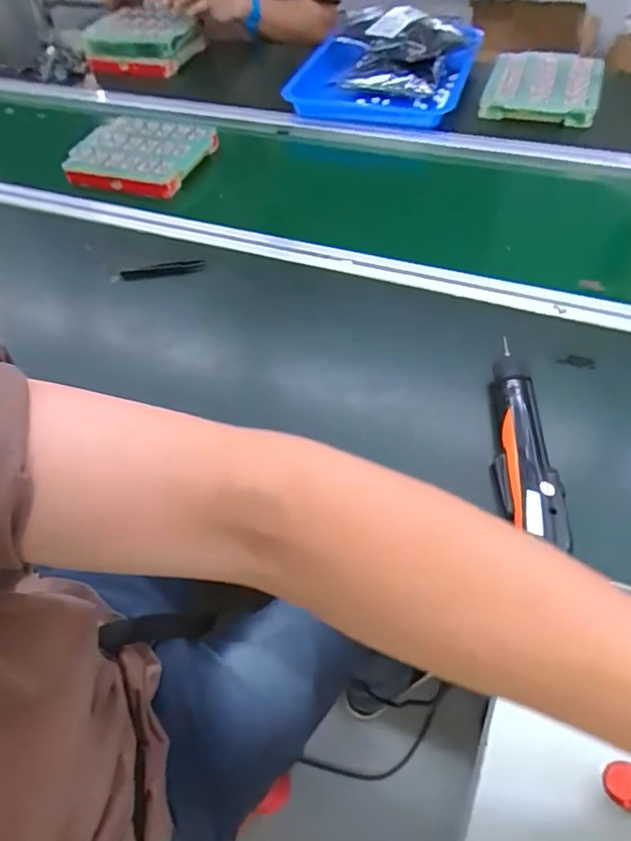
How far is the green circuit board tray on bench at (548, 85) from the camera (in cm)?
91.8
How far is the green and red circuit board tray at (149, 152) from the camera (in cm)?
88.0
